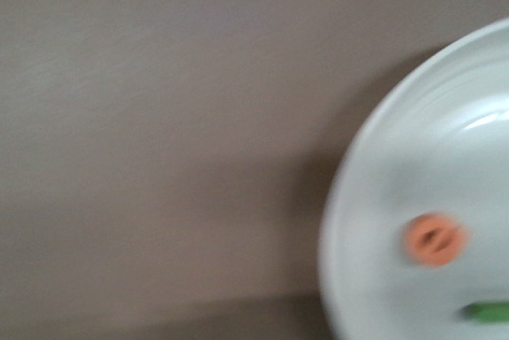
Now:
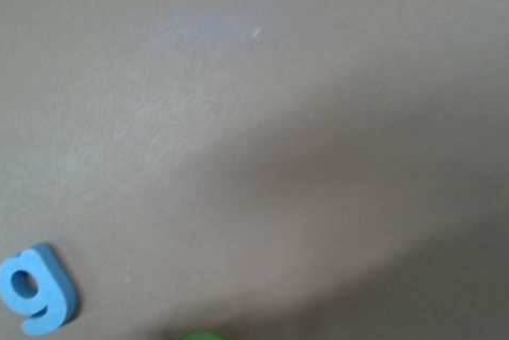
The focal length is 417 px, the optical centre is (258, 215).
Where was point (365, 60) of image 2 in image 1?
out of view
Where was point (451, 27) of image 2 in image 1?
[0, 217]
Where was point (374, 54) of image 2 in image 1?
out of view
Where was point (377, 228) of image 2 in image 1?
out of view
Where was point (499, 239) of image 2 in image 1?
out of view
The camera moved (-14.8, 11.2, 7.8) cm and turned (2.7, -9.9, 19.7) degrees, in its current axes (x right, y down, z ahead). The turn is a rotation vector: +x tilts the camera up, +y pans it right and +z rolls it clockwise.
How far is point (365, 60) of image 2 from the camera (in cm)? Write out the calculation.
Same point in image 1: out of view, so can't triangulate
Estimated depth ≈ 14.6 cm
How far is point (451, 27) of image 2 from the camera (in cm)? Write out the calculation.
Same point in image 1: (0, 217)
Lens distortion: small
With the camera's turn undone = (0, 217) rotated by (-2.7, 9.9, -19.7) degrees = (106, 304)
Shift in x = 106 − 451 = -345 px
Pixels from centre = 106 − 258 = -152 px
Depth = (focal length × move right − pixels from centre × move ahead) / shift = (417 × (-14.8) − (-152) × 7.8) / (-345) = (-6171.6 − (-1185.6)) / (-345) = -4986 / (-345) = 14.5 cm
